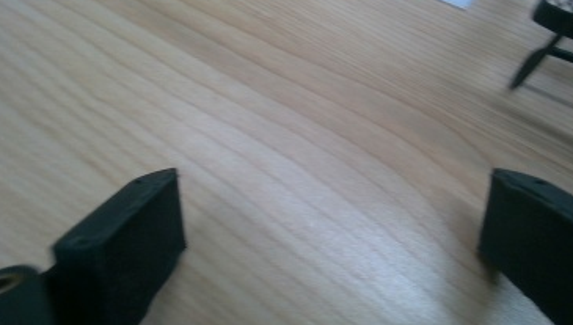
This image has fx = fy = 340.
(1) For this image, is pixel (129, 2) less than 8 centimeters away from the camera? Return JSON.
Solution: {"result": false}
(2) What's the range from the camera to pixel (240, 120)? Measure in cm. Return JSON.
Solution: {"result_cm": 12.1}
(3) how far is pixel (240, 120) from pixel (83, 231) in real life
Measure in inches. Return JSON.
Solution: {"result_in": 2.7}
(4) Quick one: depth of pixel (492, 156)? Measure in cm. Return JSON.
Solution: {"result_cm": 11.0}
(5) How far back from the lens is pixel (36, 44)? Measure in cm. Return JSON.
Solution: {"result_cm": 14.2}
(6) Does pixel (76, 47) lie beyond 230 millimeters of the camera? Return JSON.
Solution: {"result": false}
